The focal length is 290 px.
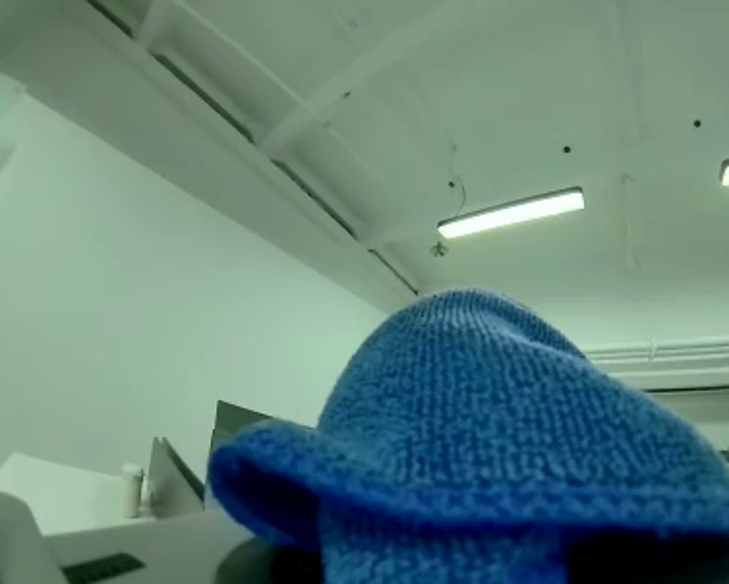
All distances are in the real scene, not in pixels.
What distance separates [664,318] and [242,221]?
402.4cm

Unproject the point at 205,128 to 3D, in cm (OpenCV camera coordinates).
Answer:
(-148.7, -150.5, 249.7)

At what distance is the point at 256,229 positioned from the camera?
269.7 centimetres

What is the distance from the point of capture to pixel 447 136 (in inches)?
90.17

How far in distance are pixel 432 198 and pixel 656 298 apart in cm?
249.9

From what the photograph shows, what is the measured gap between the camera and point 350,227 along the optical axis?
3.570 meters

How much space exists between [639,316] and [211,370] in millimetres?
3718

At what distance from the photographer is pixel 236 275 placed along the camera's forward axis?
7.559 feet

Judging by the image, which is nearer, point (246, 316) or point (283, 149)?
point (246, 316)

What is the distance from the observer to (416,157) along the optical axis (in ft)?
8.470

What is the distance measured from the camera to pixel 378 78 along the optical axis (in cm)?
203.7

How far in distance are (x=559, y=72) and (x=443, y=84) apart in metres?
0.825

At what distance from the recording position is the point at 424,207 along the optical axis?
9.817ft

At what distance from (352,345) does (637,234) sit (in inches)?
121.30

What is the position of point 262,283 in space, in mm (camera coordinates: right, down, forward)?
(-852, -80, 2453)

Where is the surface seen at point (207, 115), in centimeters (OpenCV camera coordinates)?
(-145.0, -160.1, 242.5)

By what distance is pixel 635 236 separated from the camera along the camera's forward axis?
2.108 meters

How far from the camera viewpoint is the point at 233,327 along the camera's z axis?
217.2cm

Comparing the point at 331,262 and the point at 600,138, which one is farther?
the point at 331,262

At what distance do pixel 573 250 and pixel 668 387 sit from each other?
5.705 feet

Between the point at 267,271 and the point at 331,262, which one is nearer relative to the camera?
the point at 267,271
